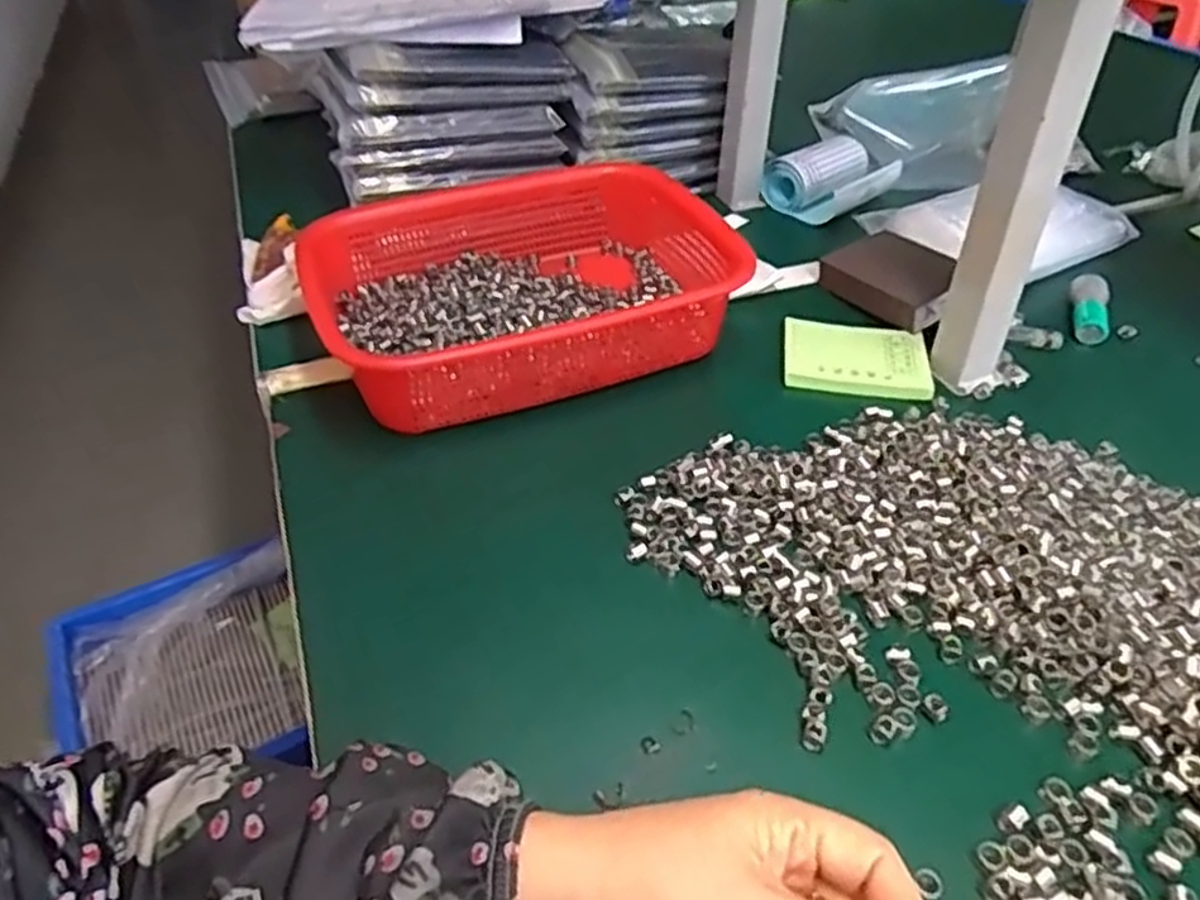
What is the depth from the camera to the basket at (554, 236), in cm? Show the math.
Edge pixels: (319, 338), (749, 244)
Physical size across the line of sight ≈ 31.3 cm
Size in the image = √((749 - 319)² + (338 - 244)²) = 440 px
Focal length ≈ 860 px
Depth = focal length · physical size / size in the image = 860 · 31.3 / 440 = 61.2 cm
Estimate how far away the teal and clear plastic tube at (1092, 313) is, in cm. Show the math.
Edge pixels: (1089, 273), (1089, 346)
Physical size across the line of sight ≈ 5.4 cm
Size in the image = 346 - 273 = 73 px
Depth = focal length · physical size / size in the image = 860 · 5.4 / 73 = 63.6 cm
